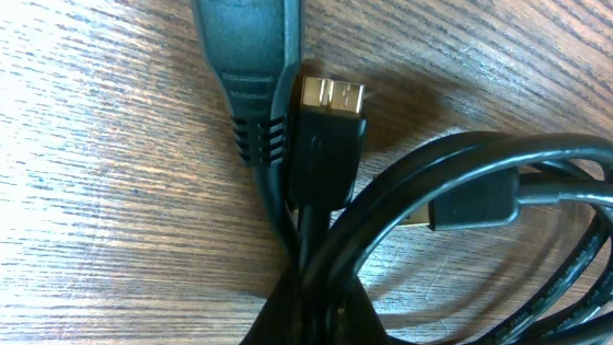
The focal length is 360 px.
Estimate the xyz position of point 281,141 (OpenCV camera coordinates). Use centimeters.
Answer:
(-0.5, -0.6, 6.8)

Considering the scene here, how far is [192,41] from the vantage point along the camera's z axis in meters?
0.064

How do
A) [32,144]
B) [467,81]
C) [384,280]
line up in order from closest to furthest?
[32,144] → [467,81] → [384,280]

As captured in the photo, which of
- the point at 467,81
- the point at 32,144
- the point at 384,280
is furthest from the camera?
the point at 384,280

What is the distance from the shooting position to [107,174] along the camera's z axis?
71mm

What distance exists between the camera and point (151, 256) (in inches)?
3.22

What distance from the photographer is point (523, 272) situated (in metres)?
0.130

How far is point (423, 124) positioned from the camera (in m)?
0.087

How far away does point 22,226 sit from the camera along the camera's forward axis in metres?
0.071

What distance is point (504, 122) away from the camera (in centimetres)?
9.4

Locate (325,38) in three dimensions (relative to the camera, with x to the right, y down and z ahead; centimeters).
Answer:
(0.4, -2.7, 7.1)

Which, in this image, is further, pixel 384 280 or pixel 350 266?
pixel 384 280

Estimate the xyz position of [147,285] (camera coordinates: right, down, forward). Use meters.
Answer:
(-0.037, 0.026, 0.085)

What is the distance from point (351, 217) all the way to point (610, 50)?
8.9cm

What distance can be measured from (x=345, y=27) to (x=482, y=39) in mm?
35

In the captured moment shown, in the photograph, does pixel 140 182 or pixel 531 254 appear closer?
pixel 140 182

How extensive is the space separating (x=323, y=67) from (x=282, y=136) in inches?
0.70

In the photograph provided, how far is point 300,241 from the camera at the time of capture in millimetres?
82

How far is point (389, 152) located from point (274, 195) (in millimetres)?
31

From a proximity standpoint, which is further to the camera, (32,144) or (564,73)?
(564,73)

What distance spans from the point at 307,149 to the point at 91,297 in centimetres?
6.0

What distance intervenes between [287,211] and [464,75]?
54 millimetres

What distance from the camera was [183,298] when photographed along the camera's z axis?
0.090 metres
